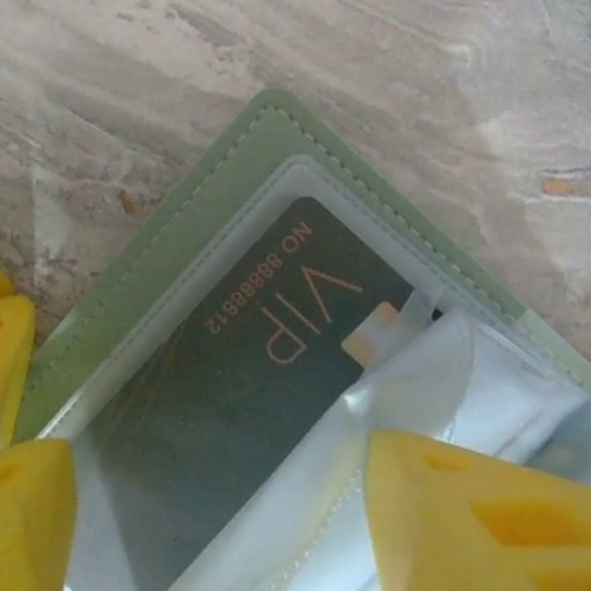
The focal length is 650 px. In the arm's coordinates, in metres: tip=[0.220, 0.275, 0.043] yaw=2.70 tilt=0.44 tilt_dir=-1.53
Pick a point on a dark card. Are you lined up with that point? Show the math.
Dark card: at (228, 395)
Spot straight below the gripper: (245, 414)
Error right in the picture ≈ -0.003 m
Error up in the picture ≈ 0.003 m
Picture right, in the arm's axes = (cos(yaw), sin(yaw)) = (cos(2.70), sin(2.70)) = (-0.904, 0.427)
Picture up, in the arm's axes = (-sin(yaw), cos(yaw)) = (-0.427, -0.904)
Move = error right × picture right + error up × picture up = -0.003 × (-0.904, 0.427) + 0.003 × (-0.427, -0.904) = (0.001, -0.004) m
Goal = tip + move = (0.220, 0.275) + (0.001, -0.004) = (0.221, 0.271) m
Distance to move = √(0.001² + (-0.004)²) = 0.004 m
Lined up (within 0.02 m)? 0.004 < 0.02, so yes
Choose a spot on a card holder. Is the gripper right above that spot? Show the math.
Card holder: at (430, 352)
Spot straight below the gripper: (245, 414)
Error right in the picture ≈ 0.031 m
Error up in the picture ≈ 0.015 m
Picture right, in the arm's axes = (cos(yaw), sin(yaw)) = (cos(2.70), sin(2.70)) = (-0.904, 0.427)
Picture up, in the arm's axes = (-sin(yaw), cos(yaw)) = (-0.427, -0.904)
Move = error right × picture right + error up × picture up = 0.031 × (-0.904, 0.427) + 0.015 × (-0.427, -0.904) = (-0.034, 0.000) m
Goal = tip + move = (0.220, 0.275) + (-0.034, 0.000) = (0.186, 0.275) m
Distance to move = √((-0.034)² + 0.000²) = 0.034 m
Lined up (within 0.02 m)? 0.034 ≥ 0.02, so no
